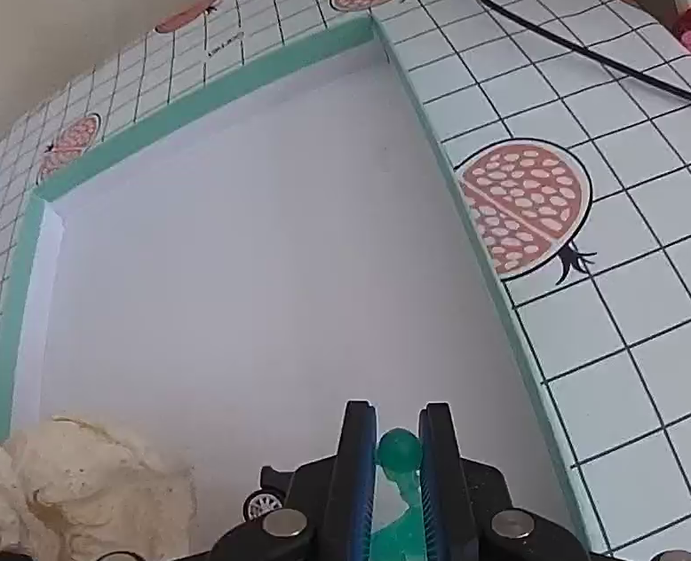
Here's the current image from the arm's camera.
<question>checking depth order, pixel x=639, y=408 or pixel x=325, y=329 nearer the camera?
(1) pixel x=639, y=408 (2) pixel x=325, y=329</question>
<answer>(1) pixel x=639, y=408</answer>
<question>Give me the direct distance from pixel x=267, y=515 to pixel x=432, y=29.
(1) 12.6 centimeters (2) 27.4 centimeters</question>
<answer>(2) 27.4 centimeters</answer>
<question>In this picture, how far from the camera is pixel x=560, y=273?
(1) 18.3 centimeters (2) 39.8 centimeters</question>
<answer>(1) 18.3 centimeters</answer>
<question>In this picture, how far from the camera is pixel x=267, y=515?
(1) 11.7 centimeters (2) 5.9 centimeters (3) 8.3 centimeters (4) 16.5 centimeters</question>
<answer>(3) 8.3 centimeters</answer>
